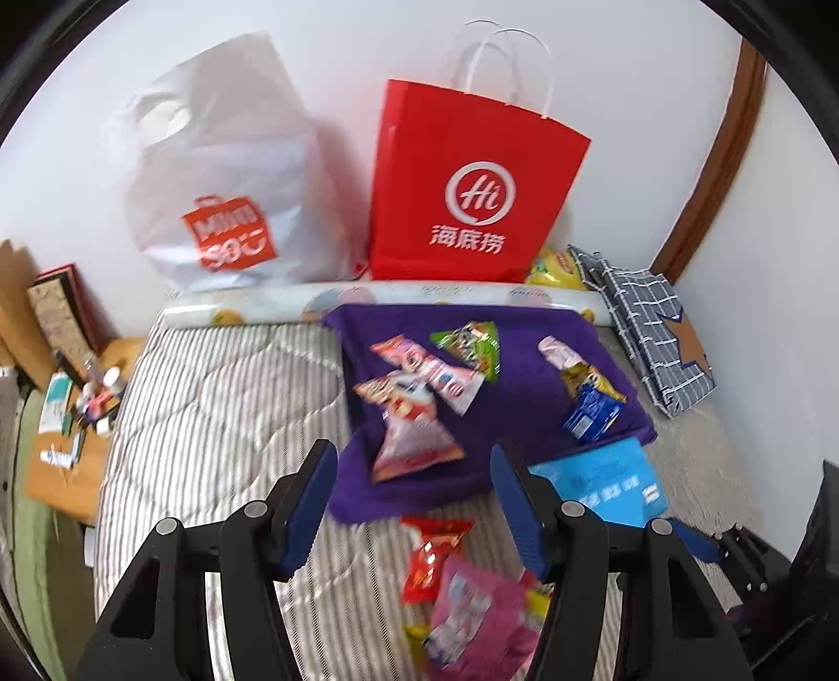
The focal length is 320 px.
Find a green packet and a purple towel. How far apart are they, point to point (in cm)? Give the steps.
Green packet: pixel (473, 343), depth ≈ 32.0 cm
Purple towel: pixel (525, 407), depth ≈ 32.7 cm
Difference across the image ≈ 8.9 cm
Depth difference = 32.7 − 32.0 = 0.7 cm
Total distance = √(difference across the image² + depth difference²) = √(8.9² + 0.7²) = 8.9 cm
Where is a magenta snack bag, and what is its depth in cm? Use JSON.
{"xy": [482, 637], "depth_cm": 13.1}
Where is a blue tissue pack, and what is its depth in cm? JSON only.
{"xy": [613, 479], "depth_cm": 21.9}
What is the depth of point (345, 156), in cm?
35.7
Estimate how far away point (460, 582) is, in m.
0.160
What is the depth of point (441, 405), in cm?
30.8
